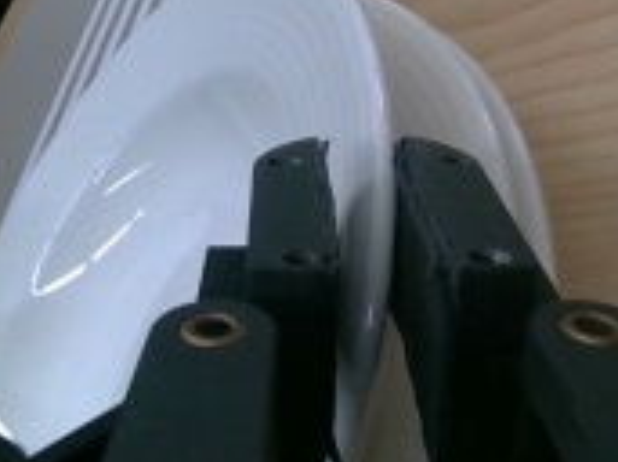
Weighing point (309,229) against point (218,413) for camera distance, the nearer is point (218,413).
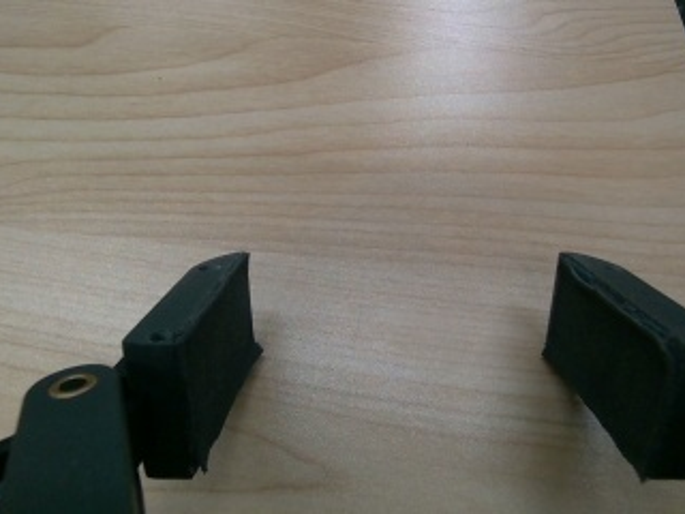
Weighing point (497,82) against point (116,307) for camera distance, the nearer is point (116,307).
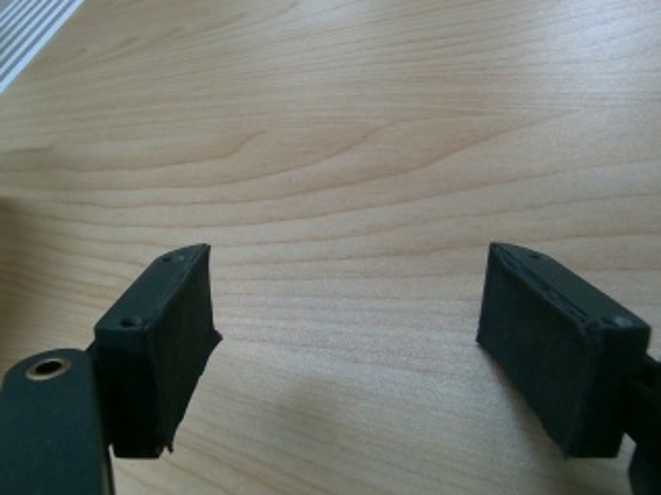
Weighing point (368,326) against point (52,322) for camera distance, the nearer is point (368,326).
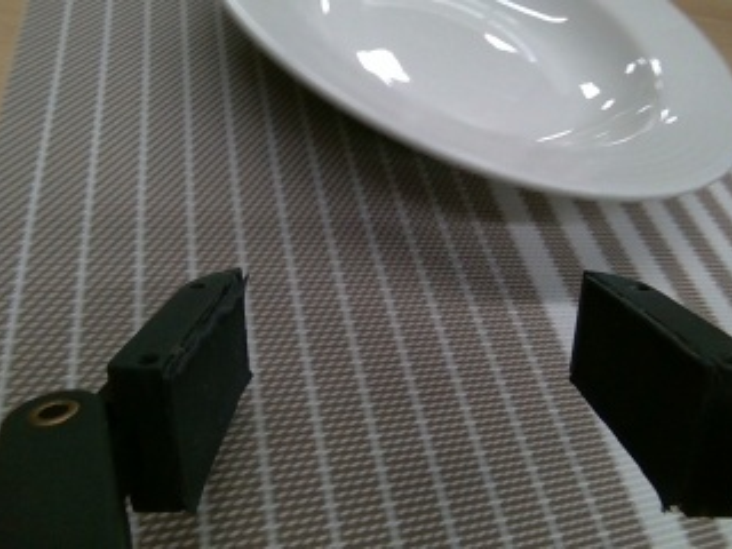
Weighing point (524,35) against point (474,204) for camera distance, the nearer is point (474,204).
